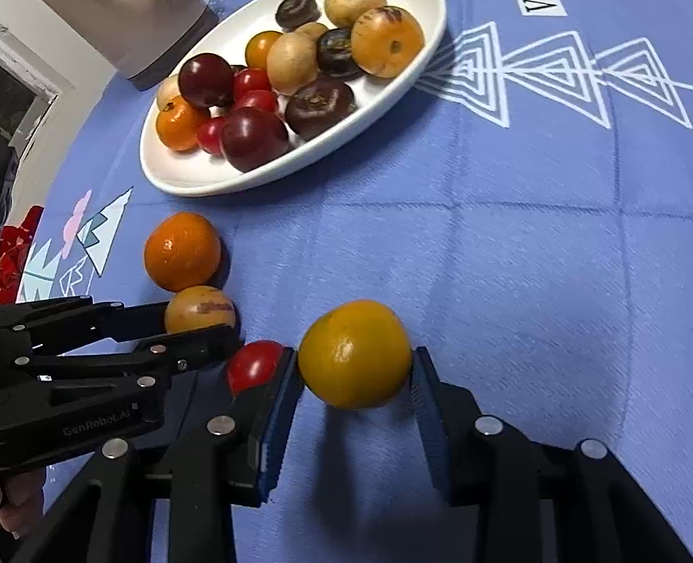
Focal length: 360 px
How far off is the point at (375,170) from whoever took this picture? Use centimeters. Round it. Leave out the unit.
Answer:
19
how far is the point at (331,205) from the point at (375,170) in real life
Use centimeters. Round it. Leave out the unit.
Answer:
3
What's the distance to the point at (331,205) from the camera position? Use centimeters. Round it. Leave out the unit.
Answer:
19
I want to know how far the point at (497,306) is from the camera. Use centimeters. Round it. Leave out the unit.
Answer:
14
